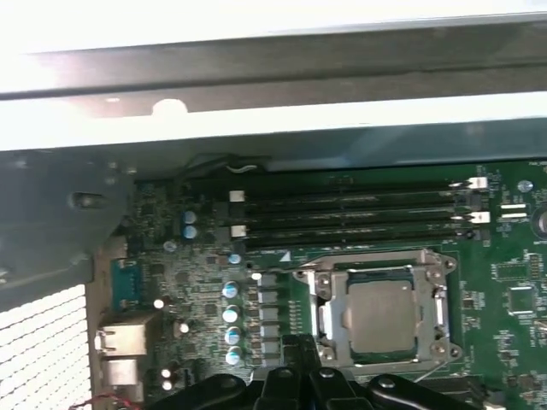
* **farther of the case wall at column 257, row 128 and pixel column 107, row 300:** pixel column 107, row 300
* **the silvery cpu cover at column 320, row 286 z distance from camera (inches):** 8
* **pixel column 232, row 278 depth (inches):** 8
